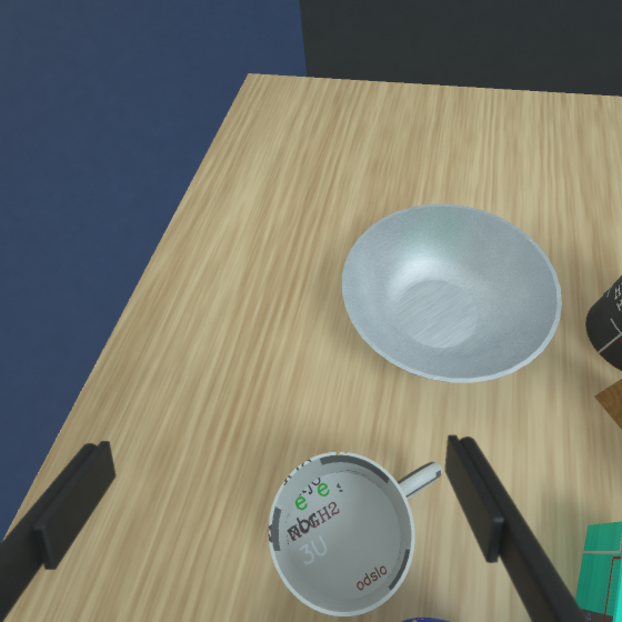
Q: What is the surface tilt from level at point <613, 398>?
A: 90°
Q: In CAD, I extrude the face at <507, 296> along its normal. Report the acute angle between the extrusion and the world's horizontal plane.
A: 45°
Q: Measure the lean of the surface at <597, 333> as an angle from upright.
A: 0°
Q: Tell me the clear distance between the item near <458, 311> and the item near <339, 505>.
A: 5cm
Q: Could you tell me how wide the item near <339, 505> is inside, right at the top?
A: 7cm
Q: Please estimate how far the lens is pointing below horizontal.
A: 60°
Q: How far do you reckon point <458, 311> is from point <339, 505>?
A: 18cm
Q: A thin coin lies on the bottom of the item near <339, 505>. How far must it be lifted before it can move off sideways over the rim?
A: 6cm
